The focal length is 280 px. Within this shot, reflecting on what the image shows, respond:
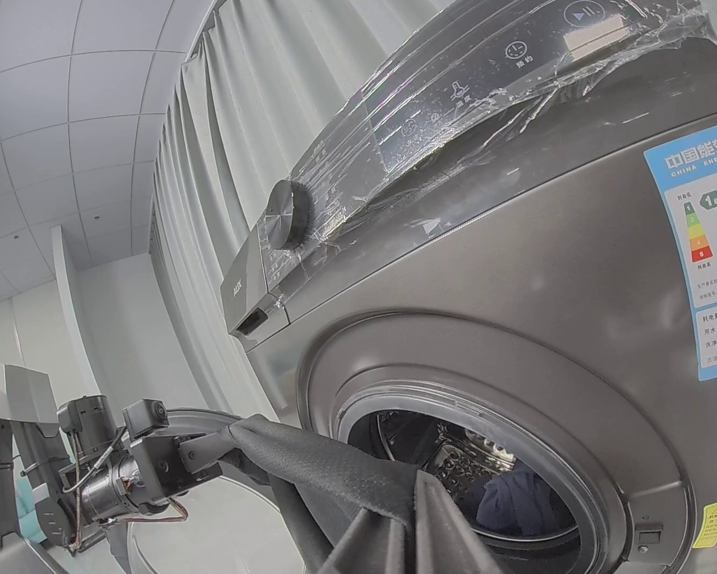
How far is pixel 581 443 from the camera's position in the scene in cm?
11.9

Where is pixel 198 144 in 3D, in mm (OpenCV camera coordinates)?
(-944, -841, 1462)

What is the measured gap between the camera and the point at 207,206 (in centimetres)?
140.0

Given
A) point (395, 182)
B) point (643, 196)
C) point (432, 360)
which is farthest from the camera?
point (432, 360)

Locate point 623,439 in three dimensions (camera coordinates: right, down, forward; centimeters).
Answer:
(15.0, 8.4, 9.8)

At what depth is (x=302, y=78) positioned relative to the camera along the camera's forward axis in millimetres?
909

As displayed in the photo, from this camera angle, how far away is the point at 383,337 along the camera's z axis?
0.717 ft

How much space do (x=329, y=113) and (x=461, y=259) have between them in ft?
3.154

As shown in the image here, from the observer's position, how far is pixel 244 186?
126.5 cm

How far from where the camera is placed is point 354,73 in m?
0.799

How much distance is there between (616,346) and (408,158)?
0.482ft

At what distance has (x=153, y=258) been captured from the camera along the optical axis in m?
3.579

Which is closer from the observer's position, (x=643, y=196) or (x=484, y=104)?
(x=643, y=196)

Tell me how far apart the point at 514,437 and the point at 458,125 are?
191 millimetres

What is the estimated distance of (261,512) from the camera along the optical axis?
1.047ft

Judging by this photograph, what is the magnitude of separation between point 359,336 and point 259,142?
3.957 feet

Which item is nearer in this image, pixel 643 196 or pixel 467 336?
pixel 643 196

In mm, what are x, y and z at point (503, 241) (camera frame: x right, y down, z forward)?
(72, -25, 128)

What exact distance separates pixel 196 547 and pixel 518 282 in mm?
565

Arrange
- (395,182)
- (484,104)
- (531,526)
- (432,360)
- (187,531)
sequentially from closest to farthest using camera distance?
(484,104)
(395,182)
(432,360)
(531,526)
(187,531)

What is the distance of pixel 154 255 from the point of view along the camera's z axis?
3.523m

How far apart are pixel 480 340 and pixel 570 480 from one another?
0.393 ft
